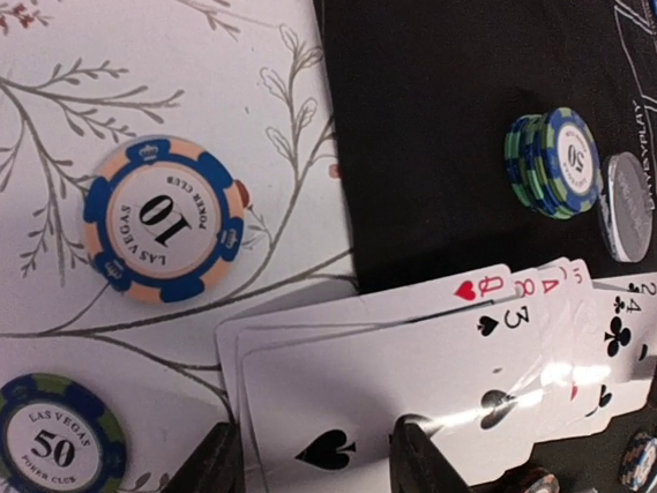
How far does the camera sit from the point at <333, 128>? 10.8 cm
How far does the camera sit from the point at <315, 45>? 10.7 cm
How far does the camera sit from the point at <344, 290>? 10.8 cm
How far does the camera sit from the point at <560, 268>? 11.3 cm
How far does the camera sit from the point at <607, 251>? 16.6 cm
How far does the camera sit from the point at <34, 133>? 7.6 cm
